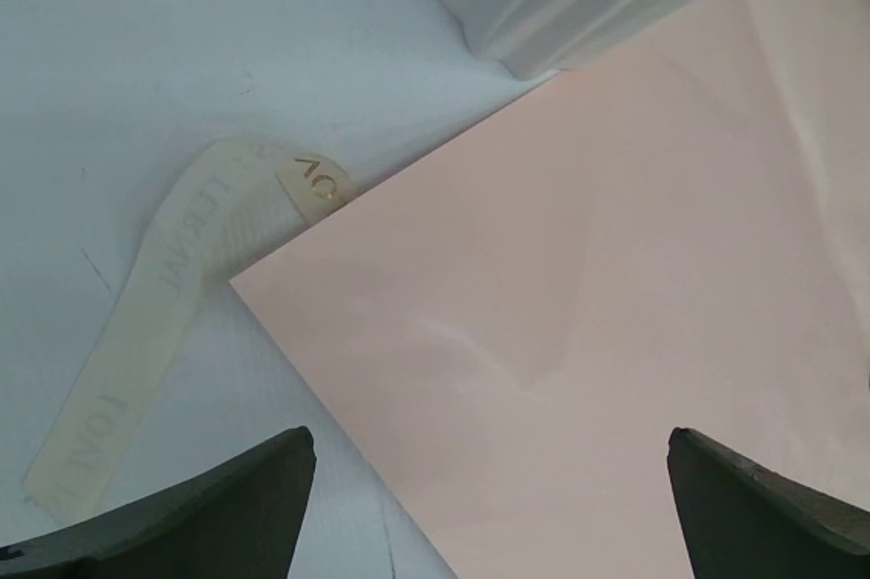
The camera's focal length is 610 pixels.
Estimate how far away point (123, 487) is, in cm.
23.6
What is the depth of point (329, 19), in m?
0.229
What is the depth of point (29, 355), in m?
0.218
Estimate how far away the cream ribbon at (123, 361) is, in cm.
23.1
